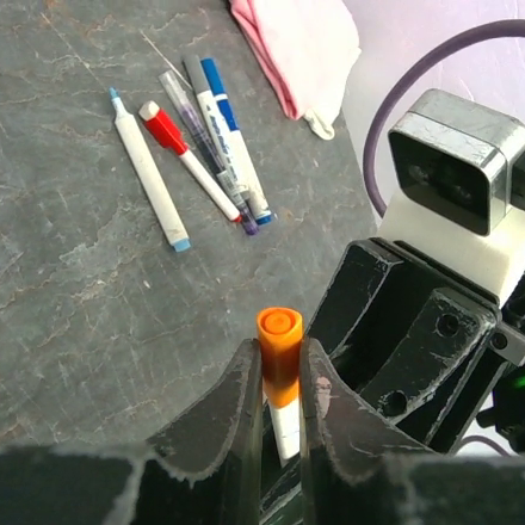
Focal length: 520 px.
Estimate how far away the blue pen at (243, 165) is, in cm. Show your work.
Physical size ≈ 14.3 cm
Edges: (203, 59), (265, 223)
Size in pixels = √((265 − 203)² + (223 − 59)²) = 175 px
Depth = focal length × physical size / size in pixels = 520 × 14.3 / 175 = 42.5 cm
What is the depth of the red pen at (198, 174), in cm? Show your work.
Physical size ≈ 10.8 cm
Edges: (145, 105), (235, 221)
Size in pixels = √((235 − 145)² + (221 − 105)²) = 147 px
Depth = focal length × physical size / size in pixels = 520 × 10.8 / 147 = 38.2 cm
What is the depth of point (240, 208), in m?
0.420
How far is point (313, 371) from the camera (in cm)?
11.4
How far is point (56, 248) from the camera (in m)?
0.271
